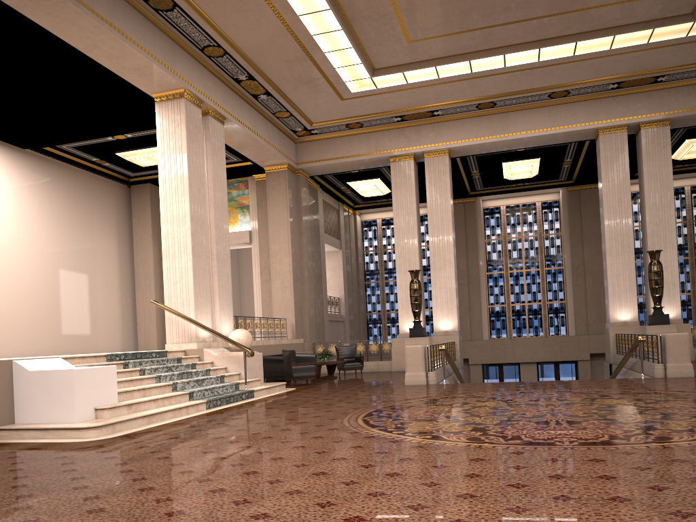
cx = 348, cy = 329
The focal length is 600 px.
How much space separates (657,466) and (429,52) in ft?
39.2

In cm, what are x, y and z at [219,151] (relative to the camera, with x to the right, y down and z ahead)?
(-296, -412, 1383)

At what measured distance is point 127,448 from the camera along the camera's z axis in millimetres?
6173

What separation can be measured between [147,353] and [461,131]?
433 inches

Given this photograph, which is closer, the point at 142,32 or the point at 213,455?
the point at 213,455

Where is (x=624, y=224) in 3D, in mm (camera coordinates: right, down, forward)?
(7430, -2820, 16064)

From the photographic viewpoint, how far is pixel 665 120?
15.8m

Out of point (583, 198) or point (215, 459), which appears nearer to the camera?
point (215, 459)

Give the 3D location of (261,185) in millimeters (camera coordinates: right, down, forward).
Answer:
(-2743, -4554, 18957)

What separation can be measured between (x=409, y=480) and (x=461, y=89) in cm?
1368

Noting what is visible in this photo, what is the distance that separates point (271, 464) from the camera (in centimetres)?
497

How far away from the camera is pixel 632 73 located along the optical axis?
49.3 ft

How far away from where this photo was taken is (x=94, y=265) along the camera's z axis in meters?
17.9

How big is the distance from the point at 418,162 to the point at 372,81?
13.5ft

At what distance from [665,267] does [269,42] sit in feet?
37.4

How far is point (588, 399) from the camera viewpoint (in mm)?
8391

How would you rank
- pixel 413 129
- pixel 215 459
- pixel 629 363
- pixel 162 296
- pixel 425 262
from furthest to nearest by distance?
pixel 425 262 → pixel 162 296 → pixel 413 129 → pixel 629 363 → pixel 215 459

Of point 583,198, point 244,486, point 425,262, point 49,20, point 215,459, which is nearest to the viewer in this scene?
point 244,486

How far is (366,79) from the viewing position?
1459 centimetres

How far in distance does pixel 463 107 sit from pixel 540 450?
1367 cm

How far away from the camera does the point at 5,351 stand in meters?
14.6

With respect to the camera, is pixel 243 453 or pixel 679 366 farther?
pixel 679 366

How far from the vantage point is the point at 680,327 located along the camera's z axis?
1543 cm
